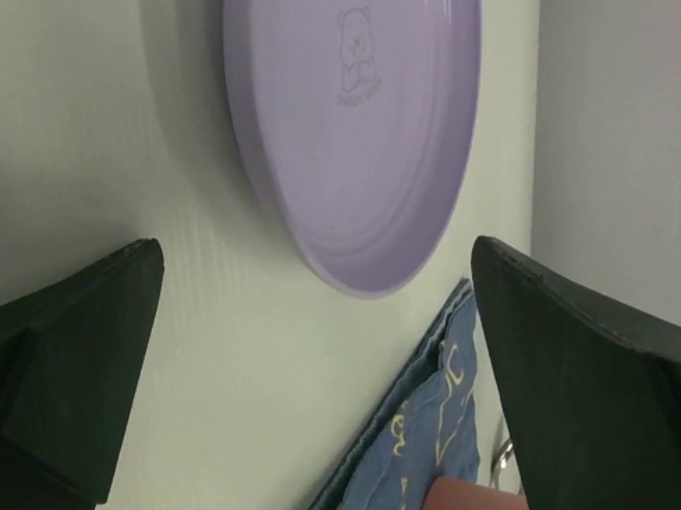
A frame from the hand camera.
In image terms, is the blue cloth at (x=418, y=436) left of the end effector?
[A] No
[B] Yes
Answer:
A
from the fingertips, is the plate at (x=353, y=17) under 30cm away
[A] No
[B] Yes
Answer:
B
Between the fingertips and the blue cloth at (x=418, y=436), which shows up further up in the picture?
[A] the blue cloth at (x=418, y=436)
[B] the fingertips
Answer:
B
